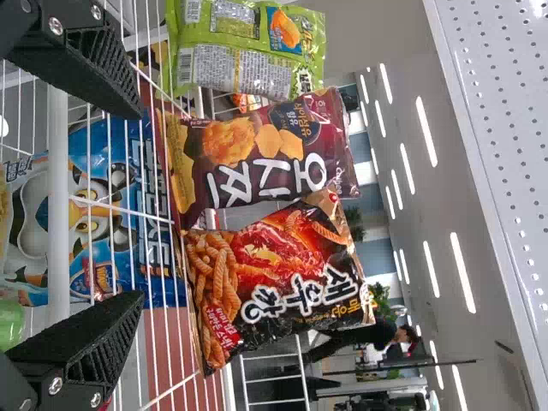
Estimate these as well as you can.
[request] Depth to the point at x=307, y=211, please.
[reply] The point at x=307, y=211 is at a depth of 0.397 meters.
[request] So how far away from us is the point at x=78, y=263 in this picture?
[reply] Relative to the camera, the point at x=78, y=263 sits at a depth of 0.397 meters.
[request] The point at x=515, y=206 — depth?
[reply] By my estimate, the point at x=515, y=206 is 0.371 meters from the camera.
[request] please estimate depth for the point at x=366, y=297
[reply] The point at x=366, y=297 appears at a camera distance of 0.395 meters.
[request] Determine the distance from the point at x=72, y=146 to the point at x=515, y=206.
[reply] Straight-line distance, the point at x=72, y=146 to the point at x=515, y=206: 0.544 meters.
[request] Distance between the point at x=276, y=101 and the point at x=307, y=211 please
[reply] The distance of the point at x=276, y=101 from the point at x=307, y=211 is about 0.163 meters.
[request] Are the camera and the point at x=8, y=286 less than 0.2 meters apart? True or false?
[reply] false
